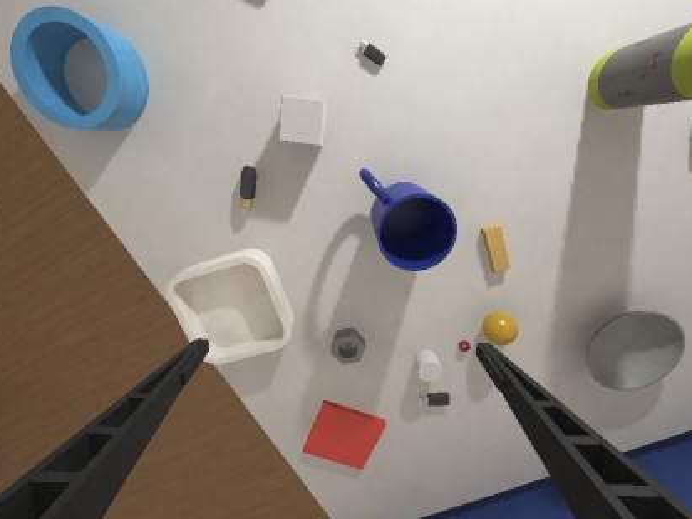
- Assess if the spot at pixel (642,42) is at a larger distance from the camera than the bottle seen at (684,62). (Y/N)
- Y
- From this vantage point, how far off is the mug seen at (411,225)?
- ~39.6 centimetres
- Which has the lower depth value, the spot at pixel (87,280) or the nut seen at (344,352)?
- the nut seen at (344,352)
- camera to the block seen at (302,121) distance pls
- ~32.9 centimetres
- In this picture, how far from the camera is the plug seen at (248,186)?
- ~37.1 centimetres
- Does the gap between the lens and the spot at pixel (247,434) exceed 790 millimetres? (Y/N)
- Y
